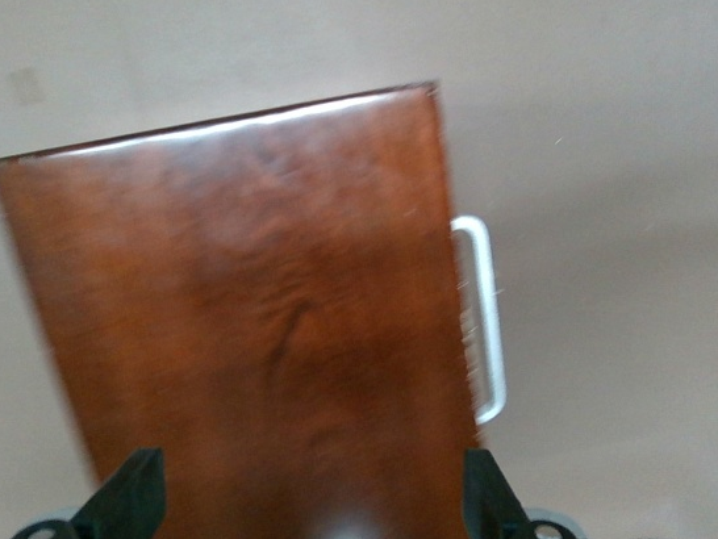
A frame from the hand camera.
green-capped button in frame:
No.
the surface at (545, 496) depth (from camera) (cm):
61.9
